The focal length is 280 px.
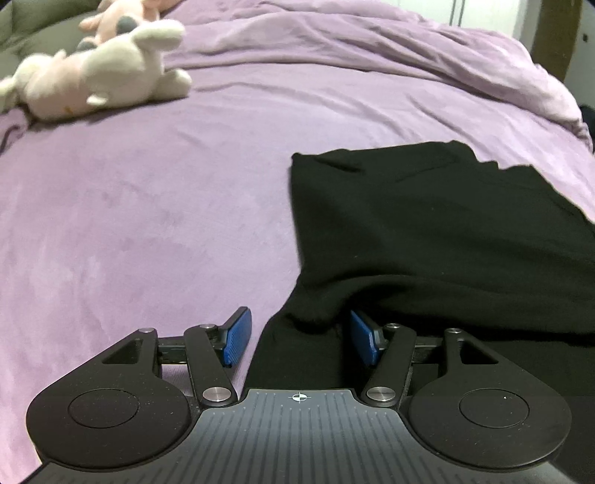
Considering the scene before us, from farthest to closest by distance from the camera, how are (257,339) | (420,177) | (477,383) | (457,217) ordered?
(420,177)
(457,217)
(257,339)
(477,383)

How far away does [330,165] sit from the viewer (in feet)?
0.807

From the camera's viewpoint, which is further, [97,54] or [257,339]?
[97,54]

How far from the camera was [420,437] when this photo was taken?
0.145 ft

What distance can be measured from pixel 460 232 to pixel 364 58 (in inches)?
20.32

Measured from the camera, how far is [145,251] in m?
0.187

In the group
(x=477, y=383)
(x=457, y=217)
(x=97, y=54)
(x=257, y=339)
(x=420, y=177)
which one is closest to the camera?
(x=477, y=383)

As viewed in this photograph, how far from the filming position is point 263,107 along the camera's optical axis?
0.350 metres

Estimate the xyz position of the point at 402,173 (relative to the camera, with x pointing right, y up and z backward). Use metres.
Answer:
(0.098, 0.068, -0.243)

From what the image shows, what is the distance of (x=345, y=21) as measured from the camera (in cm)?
50.7

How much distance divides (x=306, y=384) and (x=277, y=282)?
0.231 ft

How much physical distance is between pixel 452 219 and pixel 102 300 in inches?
10.81

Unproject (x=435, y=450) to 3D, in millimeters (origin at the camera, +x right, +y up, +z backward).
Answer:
(28, -41, -40)

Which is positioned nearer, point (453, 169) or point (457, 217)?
point (457, 217)

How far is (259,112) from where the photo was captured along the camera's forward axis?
1.113ft

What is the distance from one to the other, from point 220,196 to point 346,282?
0.135 meters

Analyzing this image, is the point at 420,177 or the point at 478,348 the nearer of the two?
the point at 478,348

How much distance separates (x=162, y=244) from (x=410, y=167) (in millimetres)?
232

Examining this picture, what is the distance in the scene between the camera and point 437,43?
1.612ft

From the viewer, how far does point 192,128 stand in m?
0.310

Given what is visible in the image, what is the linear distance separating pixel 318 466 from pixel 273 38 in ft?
2.295

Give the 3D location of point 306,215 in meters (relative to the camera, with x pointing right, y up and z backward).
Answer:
(0.006, 0.024, -0.210)

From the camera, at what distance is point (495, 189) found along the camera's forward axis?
23.6 centimetres
